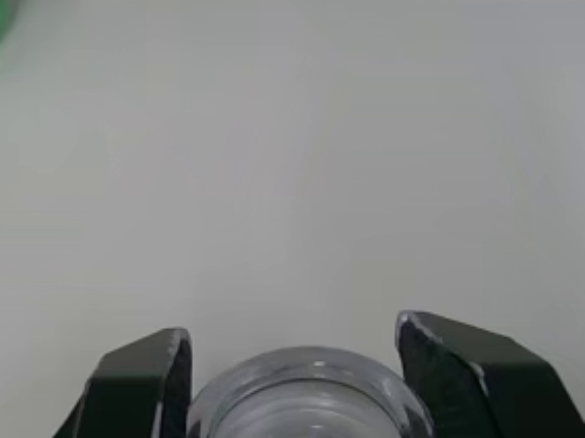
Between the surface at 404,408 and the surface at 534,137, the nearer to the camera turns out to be the surface at 404,408.
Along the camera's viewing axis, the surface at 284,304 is 12.9 cm out.
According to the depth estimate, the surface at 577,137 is 15.7 cm from the camera.
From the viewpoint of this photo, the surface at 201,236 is 13.9 cm away.
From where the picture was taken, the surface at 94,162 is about 15.2 cm away.
